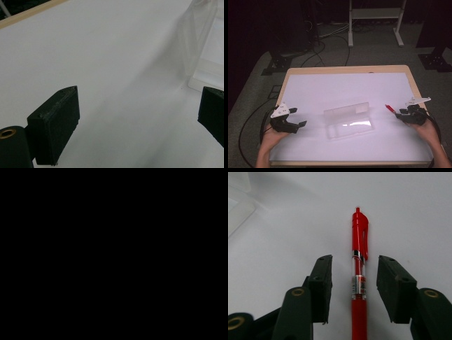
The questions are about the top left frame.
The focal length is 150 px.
> The spot at pixel (x=181, y=148) vs the spot at pixel (x=6, y=92): is the first one farther from the camera? (Y/N)
N
> what depth is the spot at pixel (x=192, y=123) at
Roughly is fine.
7 inches
> Measure the straight-line distance from the spot at pixel (x=97, y=100) to the spot at pixel (x=221, y=57). Roughly is fine.
8 inches
> need distance the spot at pixel (x=101, y=53) to the spot at pixel (x=6, y=92)
Roughly is fine.
6 inches
> Distance, the spot at pixel (x=192, y=123) to the spot at pixel (x=73, y=126)? Roughly is fine.
6 inches
